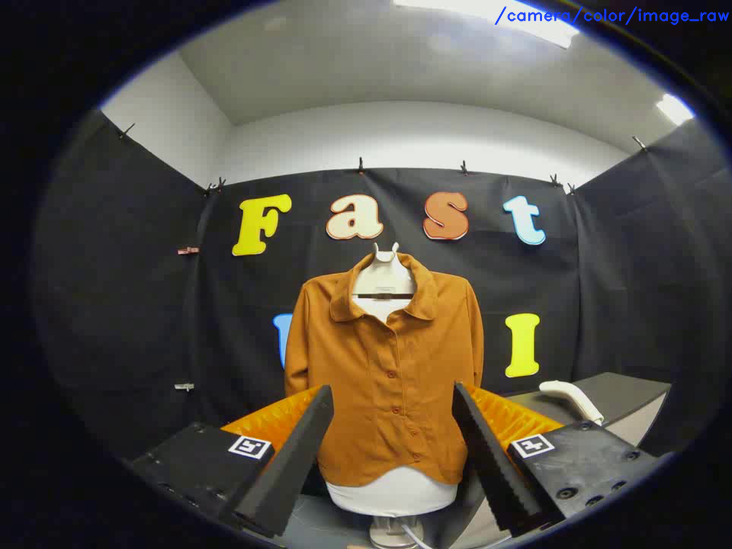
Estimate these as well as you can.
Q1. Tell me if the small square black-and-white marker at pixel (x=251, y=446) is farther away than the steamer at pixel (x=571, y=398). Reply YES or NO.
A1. NO.

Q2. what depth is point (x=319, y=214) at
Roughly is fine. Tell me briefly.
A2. The camera is separated from point (x=319, y=214) by 105 centimetres.

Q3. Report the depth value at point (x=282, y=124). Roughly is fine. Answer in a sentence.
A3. Seen from the camera, point (x=282, y=124) lies at a depth of 146 centimetres.

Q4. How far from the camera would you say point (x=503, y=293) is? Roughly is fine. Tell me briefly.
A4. The scene depth at point (x=503, y=293) is 91 centimetres.

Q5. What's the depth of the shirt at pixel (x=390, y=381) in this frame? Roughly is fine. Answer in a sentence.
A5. In this image, the depth of the shirt at pixel (x=390, y=381) is roughly 45 centimetres.

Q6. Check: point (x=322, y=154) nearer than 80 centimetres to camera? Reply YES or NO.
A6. NO.

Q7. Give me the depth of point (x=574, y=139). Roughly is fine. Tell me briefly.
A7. Point (x=574, y=139) has a depth from the camera of 116 centimetres.

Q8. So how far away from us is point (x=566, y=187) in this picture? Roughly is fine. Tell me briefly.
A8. Point (x=566, y=187) sits 102 centimetres from the camera.

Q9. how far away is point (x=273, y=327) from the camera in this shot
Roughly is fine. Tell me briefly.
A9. The camera sees point (x=273, y=327) at a depth of 96 centimetres.

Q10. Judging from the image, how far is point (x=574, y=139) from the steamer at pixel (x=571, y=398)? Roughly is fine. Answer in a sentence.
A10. The estimated distance from the steamer at pixel (x=571, y=398) to point (x=574, y=139) is 216 centimetres.

